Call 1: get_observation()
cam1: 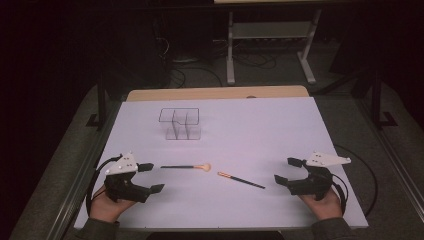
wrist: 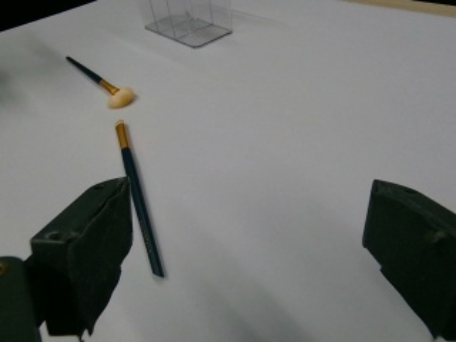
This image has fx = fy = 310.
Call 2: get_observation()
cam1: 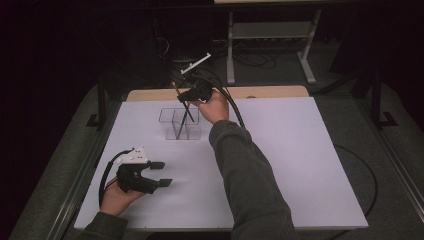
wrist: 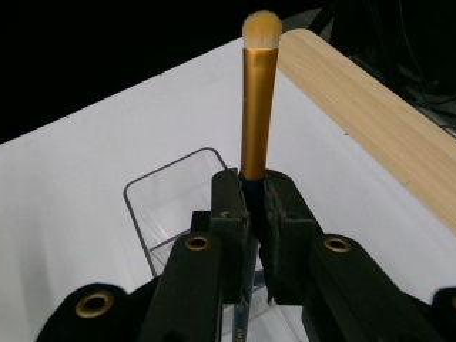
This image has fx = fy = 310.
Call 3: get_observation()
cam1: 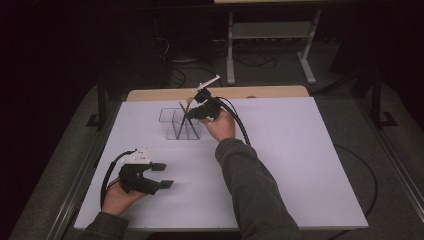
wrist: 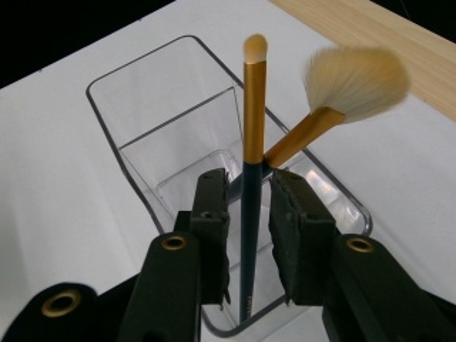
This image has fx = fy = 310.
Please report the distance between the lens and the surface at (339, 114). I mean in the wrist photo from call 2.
The camera is 35.8 cm from the surface at (339, 114).

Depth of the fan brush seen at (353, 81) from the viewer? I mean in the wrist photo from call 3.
Depth: 7.9 cm.

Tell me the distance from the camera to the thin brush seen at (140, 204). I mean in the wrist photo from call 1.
Roughly 18.9 cm from the viewpoint.

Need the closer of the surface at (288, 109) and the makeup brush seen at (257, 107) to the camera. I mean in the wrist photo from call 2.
Looks like the makeup brush seen at (257, 107).

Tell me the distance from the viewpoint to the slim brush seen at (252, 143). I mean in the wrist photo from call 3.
The camera is 9.0 cm from the slim brush seen at (252, 143).

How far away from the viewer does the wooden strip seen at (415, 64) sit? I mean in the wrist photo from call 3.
The camera is 29.0 cm from the wooden strip seen at (415, 64).

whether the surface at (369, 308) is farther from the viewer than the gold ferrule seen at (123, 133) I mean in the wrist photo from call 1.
no

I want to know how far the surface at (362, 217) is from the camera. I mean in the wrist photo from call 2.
Its depth is about 26.6 cm.

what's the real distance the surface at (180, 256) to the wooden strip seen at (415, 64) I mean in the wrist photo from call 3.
It's about 31.3 cm.

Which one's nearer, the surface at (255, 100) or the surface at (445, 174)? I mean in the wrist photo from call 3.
The surface at (255, 100) is the nearer one.

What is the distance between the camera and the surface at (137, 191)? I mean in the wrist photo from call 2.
It's 18.7 cm away.

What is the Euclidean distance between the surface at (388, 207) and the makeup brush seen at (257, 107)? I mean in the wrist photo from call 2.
Roughly 23.4 cm in a straight line.

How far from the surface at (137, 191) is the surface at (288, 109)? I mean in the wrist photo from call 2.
It's about 21.2 cm.

